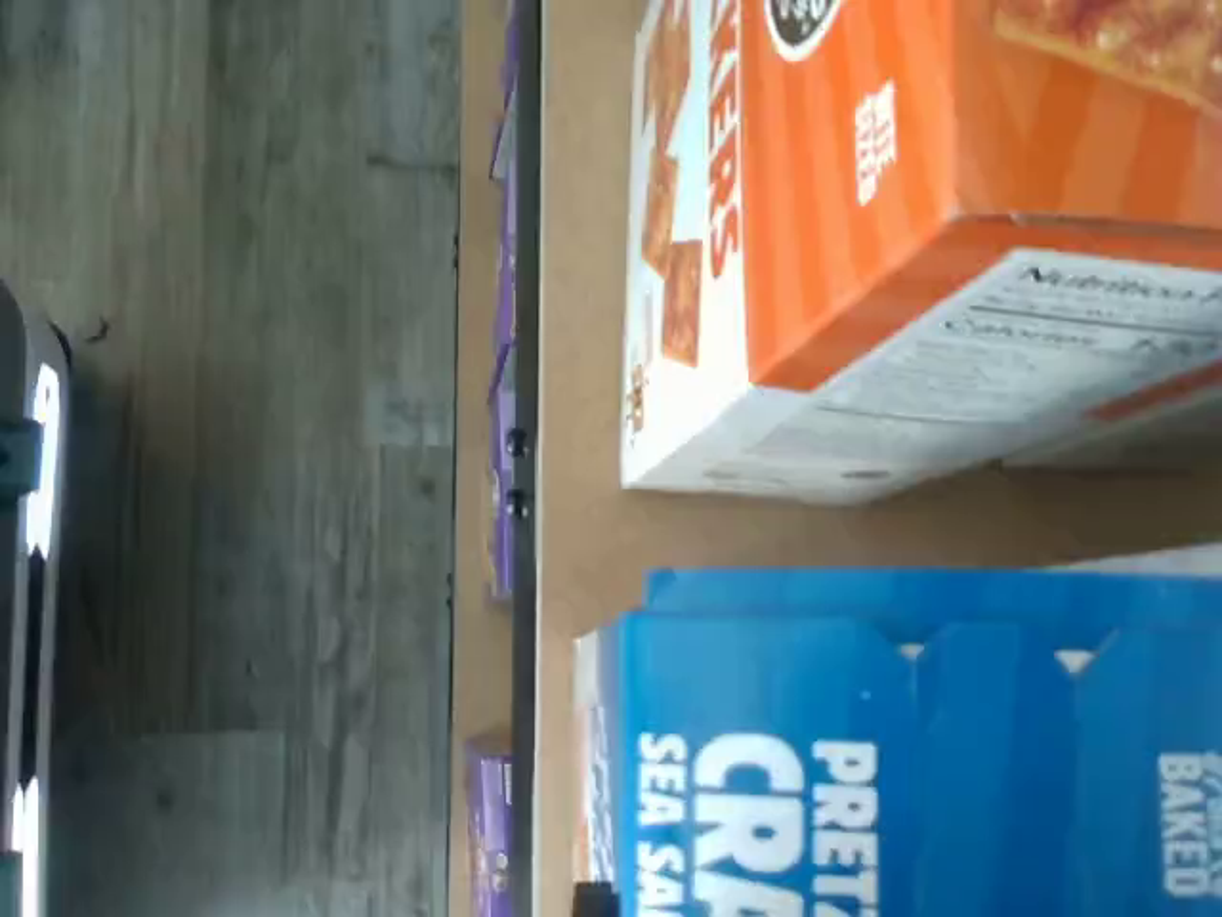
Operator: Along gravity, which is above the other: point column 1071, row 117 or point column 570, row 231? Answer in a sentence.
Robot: Of point column 1071, row 117 and point column 570, row 231, point column 1071, row 117 is higher.
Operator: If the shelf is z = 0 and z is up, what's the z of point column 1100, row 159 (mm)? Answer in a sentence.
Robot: Measured up from the shelf, point column 1100, row 159 is at 211mm.
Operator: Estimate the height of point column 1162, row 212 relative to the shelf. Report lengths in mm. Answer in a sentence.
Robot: Point column 1162, row 212 is 211mm above the shelf.
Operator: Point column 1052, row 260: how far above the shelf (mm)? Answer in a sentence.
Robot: Measured up from the shelf, point column 1052, row 260 is at 200mm.
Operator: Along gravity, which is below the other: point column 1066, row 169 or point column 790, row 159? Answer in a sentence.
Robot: Of point column 1066, row 169 and point column 790, row 159, point column 790, row 159 is lower.
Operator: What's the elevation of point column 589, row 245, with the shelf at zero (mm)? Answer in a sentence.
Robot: Relative to the shelf, the height of point column 589, row 245 is 0mm.
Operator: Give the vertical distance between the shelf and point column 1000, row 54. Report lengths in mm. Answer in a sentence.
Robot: Relative to the shelf, the height of point column 1000, row 54 is 211mm.
